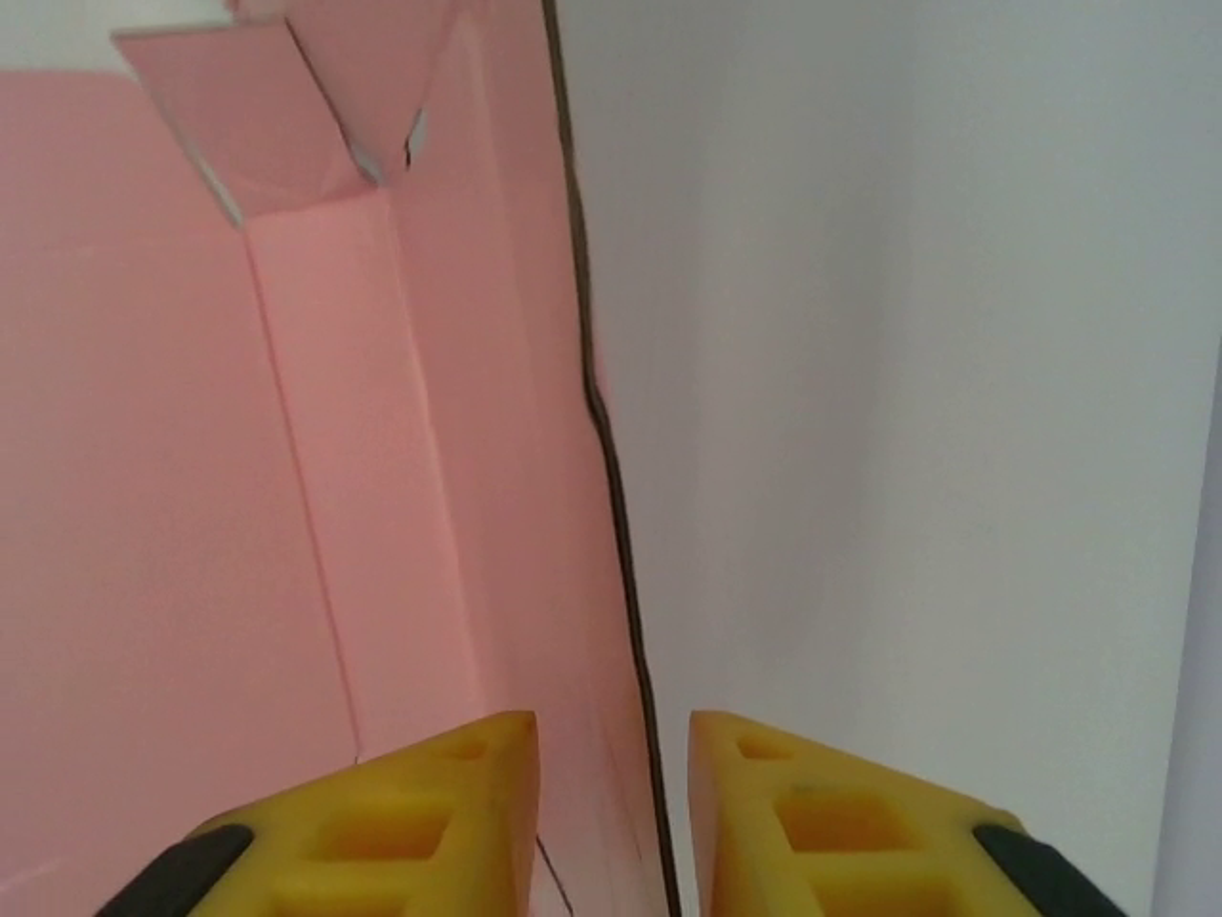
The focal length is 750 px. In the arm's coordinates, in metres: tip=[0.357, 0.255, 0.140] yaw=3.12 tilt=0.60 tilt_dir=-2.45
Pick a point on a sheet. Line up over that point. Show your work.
Sheet: pixel (174, 480)
Spot straight below the gripper: (414, 560)
Gap right in the picture: about -0.056 m
Gap up in the picture: about 0.025 m
Picture right, in the arm's axes = (cos(yaw), sin(yaw)) = (cos(3.12), sin(3.12)) = (-1.000, 0.022)
Picture up, in the arm's axes = (-sin(yaw), cos(yaw)) = (-0.022, -1.000)
Move = gap right * picture right + gap up * picture up = -0.056 * (-1.000, 0.022) + 0.025 * (-0.022, -1.000) = (0.055, -0.026) m
Target = tip + move = (0.357, 0.255) + (0.055, -0.026) = (0.412, 0.229) m
Length of the move = sqrt(0.055^2 + (-0.026)^2) = 0.061 m
Lined up before the move (within 0.02 m)? 0.061 >= 0.02, so no
